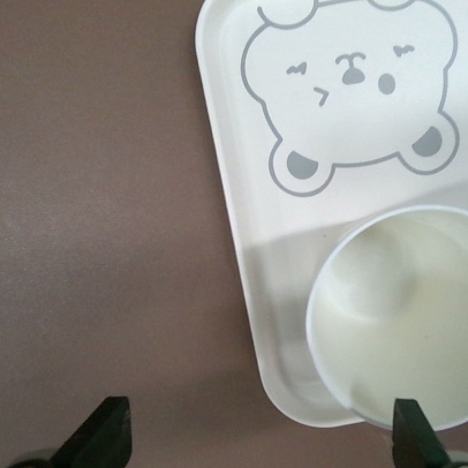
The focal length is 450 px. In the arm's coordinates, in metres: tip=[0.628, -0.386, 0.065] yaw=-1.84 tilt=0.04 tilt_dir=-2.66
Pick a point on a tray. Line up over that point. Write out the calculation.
Tray: at (367, 93)
Where the gripper would land: (266, 364)
Error right in the picture ≈ 0.051 m
Error up in the picture ≈ 0.131 m
Picture right, in the arm's axes = (cos(yaw), sin(yaw)) = (cos(-1.84), sin(-1.84)) = (-0.266, -0.964)
Picture up, in the arm's axes = (-sin(yaw), cos(yaw)) = (0.964, -0.266)
Move = error right × picture right + error up × picture up = 0.051 × (-0.266, -0.964) + 0.131 × (0.964, -0.266) = (0.113, -0.084) m
New position = tip + move = (0.628, -0.386) + (0.113, -0.084) = (0.741, -0.470) m
Length of the move = √(0.113² + (-0.084)²) = 0.141 m
Lined up to begin with (within 0.02 m)? 0.141 ≥ 0.02, so no
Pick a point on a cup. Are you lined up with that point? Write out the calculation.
Cup: at (422, 311)
Where the gripper would land: (266, 364)
Error right in the picture ≈ 0.077 m
Error up in the picture ≈ 0.025 m
Picture right, in the arm's axes = (cos(yaw), sin(yaw)) = (cos(-1.84), sin(-1.84)) = (-0.266, -0.964)
Picture up, in the arm's axes = (-sin(yaw), cos(yaw)) = (0.964, -0.266)
Move = error right × picture right + error up × picture up = 0.077 × (-0.266, -0.964) + 0.025 × (0.964, -0.266) = (0.004, -0.081) m
New position = tip + move = (0.628, -0.386) + (0.004, -0.081) = (0.632, -0.467) m
Length of the move = √(0.004² + (-0.081)²) = 0.081 m
Lined up (within 0.02 m)? 0.081 ≥ 0.02, so no
